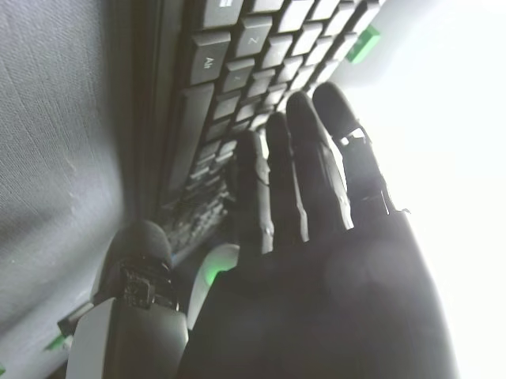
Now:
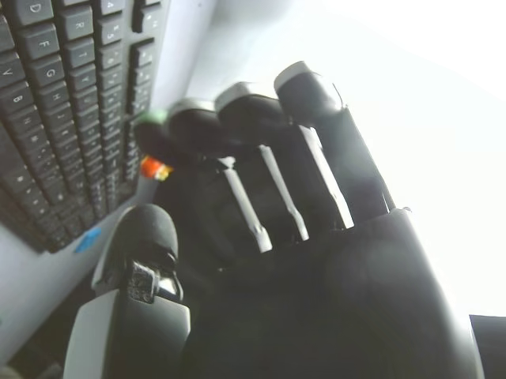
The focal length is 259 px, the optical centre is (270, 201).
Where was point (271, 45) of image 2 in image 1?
[368, 113]
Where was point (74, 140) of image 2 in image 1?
[217, 181]
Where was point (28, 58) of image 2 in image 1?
[233, 120]
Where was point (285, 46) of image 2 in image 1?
[381, 115]
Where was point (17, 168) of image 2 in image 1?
[176, 199]
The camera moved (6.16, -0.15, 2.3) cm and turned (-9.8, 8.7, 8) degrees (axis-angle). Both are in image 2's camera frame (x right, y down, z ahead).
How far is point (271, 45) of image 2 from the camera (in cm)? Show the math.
Same point in image 1: (368, 113)
Lens distortion: small
Without the rotation = (368, 113) rotated by (9.8, -8.7, -8) degrees = (315, 54)
Parallax in x = 315 − 271 = 44 px
Pixels from centre = 315 − 270 = 45 px
Depth = (focal length × move right − pixels from centre × move ahead) ÷ parallax = (259 × 6.16 − 45 × 2.3) ÷ 44 = (1595.44 − 103.5) ÷ 44 = 1491.94 ÷ 44 = 33.9 cm
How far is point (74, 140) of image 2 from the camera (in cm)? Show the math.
Same point in image 1: (217, 181)
Lens distortion: small
Without the rotation = (217, 181) rotated by (9.8, -8.7, -8) degrees = (167, 145)
Parallax in x = 167 − 74 = 93 px
Pixels from centre = 167 − 270 = -103 px
Depth = (focal length × move right − pixels from centre × move ahead) ÷ parallax = (259 × 6.16 − (-103) × 2.3) ÷ 93 = (1595.44 − (-236.9)) ÷ 93 = 1832.34 ÷ 93 = 19.7 cm
